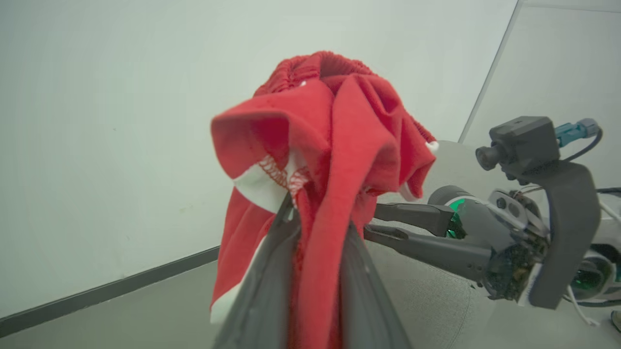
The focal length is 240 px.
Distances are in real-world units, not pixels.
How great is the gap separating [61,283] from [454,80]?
1632 millimetres

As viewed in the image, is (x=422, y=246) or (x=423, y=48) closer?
(x=422, y=246)

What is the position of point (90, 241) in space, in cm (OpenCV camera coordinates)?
(-45.9, 11.6, 46.9)

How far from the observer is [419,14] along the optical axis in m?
0.790

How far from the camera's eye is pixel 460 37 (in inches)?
40.84

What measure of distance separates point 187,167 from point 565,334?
1269mm

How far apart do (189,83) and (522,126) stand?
51.9cm

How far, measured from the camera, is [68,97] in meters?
0.356

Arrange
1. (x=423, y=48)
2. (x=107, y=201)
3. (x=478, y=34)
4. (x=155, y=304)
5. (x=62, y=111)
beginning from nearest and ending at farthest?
(x=62, y=111)
(x=107, y=201)
(x=155, y=304)
(x=423, y=48)
(x=478, y=34)

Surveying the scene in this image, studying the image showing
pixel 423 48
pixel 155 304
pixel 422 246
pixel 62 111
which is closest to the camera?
pixel 422 246

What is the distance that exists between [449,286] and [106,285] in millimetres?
728

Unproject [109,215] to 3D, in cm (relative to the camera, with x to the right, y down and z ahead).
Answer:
(-41.7, 6.3, 47.3)

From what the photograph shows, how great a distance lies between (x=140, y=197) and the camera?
49.7cm

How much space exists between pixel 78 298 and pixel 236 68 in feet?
2.037

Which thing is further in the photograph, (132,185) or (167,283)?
(167,283)

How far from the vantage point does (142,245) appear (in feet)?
1.792

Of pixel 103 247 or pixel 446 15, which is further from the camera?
pixel 446 15

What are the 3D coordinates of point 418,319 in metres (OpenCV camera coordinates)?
(0.187, 0.235, 0.405)

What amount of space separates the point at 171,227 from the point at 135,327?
232 millimetres

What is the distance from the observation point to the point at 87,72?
35.9cm

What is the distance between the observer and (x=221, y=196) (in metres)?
0.628

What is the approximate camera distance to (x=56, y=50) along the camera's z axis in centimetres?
32.4

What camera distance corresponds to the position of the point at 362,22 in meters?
0.656
